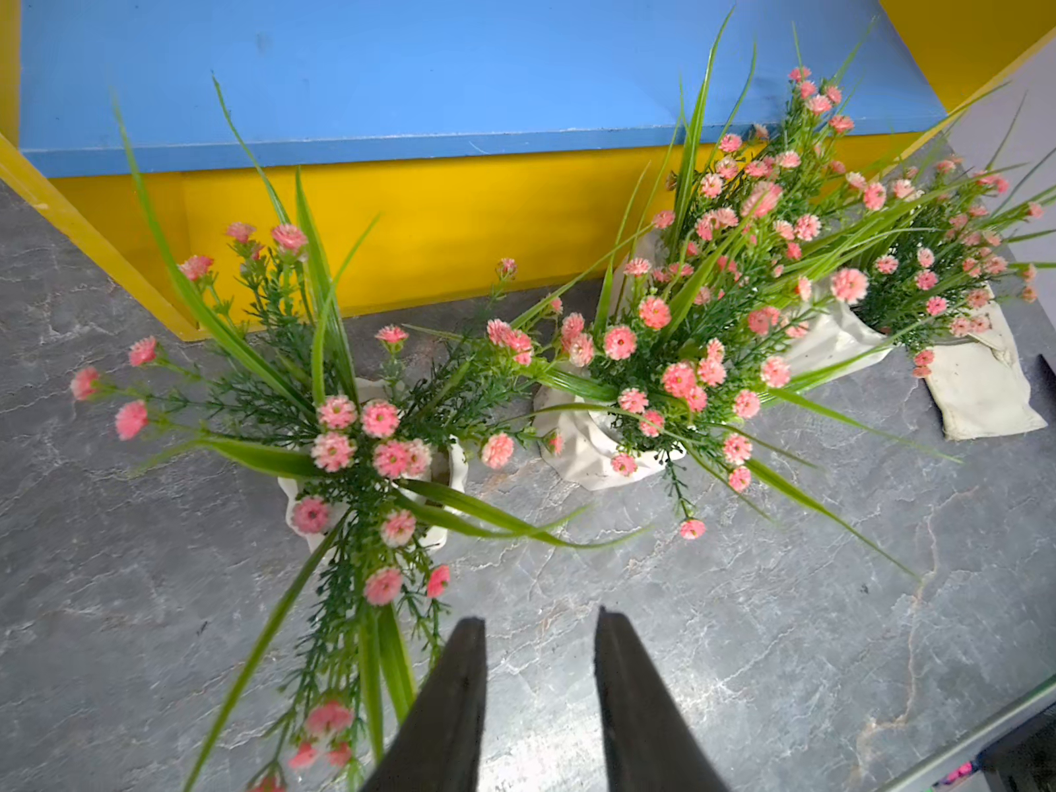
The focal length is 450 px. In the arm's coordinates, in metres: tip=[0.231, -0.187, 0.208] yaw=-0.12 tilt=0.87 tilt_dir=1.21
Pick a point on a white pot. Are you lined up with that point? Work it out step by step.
White pot: pixel (455, 471)
Spot straight below the gripper: (449, 598)
Gap right in the image ~ -0.008 m
Gap up in the image ~ 0.055 m
Image right, in the arm's axes = (cos(yaw), sin(yaw)) = (cos(-0.12), sin(-0.12)) = (0.993, -0.120)
Image up, in the arm's axes = (-sin(yaw), cos(yaw)) = (0.120, 0.993)
Move = gap right * image right + gap up * image up = -0.008 * (0.993, -0.120) + 0.055 * (0.120, 0.993) = (-0.001, 0.056) m
New position = tip + move = (0.231, -0.187) + (-0.001, 0.056) = (0.230, -0.131) m
Length of the move = sqrt((-0.001)**2 + 0.056**2) = 0.056 m
Lined up (within 0.02 m)? 0.056 >= 0.02, so no
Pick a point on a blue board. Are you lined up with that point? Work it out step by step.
Blue board: pixel (354, 80)
Spot straight below the gripper: (449, 598)
Gap right in the image ~ -0.066 m
Gap up in the image ~ 0.198 m
Image right, in the arm's axes = (cos(yaw), sin(yaw)) = (cos(-0.12), sin(-0.12)) = (0.993, -0.120)
Image up, in the arm's axes = (-sin(yaw), cos(yaw)) = (0.120, 0.993)
Move = gap right * image right + gap up * image up = -0.066 * (0.993, -0.120) + 0.198 * (0.120, 0.993) = (-0.042, 0.205) m
New position = tip + move = (0.231, -0.187) + (-0.042, 0.205) = (0.189, 0.018) m
Length of the move = sqrt((-0.042)**2 + 0.205**2) = 0.209 m
Lined up (within 0.02 m)? 0.209 >= 0.02, so no
